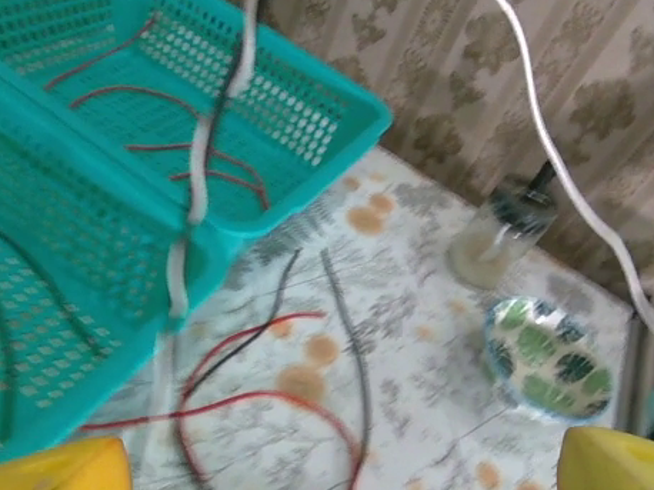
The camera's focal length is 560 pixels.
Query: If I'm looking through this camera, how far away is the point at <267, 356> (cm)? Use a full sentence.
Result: The camera is separated from the point at <267, 356> by 43.9 centimetres.
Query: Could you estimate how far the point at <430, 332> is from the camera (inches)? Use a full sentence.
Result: The point at <430, 332> appears at a camera distance of 20.2 inches.
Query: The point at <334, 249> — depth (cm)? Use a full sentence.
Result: The point at <334, 249> appears at a camera distance of 54.5 centimetres.
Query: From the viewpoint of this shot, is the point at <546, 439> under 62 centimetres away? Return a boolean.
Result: True
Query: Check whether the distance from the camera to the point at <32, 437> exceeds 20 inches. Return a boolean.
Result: False
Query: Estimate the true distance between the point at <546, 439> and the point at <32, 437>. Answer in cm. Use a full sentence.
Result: distance from the point at <546, 439> to the point at <32, 437> is roughly 40.1 centimetres
